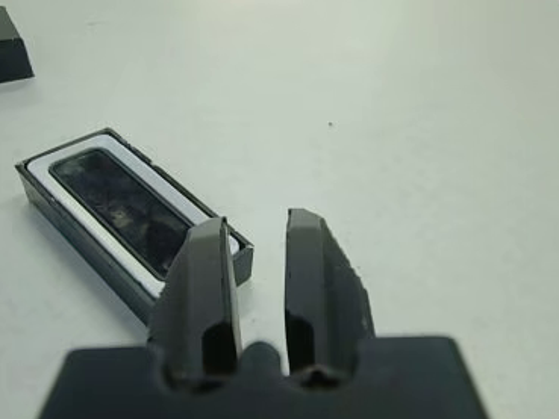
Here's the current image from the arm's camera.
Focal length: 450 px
Am I right that the spot at (303, 120) is closer to the camera than the spot at (171, 35), or not?
a: No
b: Yes
Answer: b
Taking the spot at (79, 262) as the reference, how far behind it is the spot at (3, 58) in depth?
a: 15.2 cm
b: 8.9 cm
Answer: b
Ranking the spot at (261, 111) and the spot at (152, 238) by distance from the camera, which comes out farther?
a: the spot at (261, 111)
b: the spot at (152, 238)
Answer: a
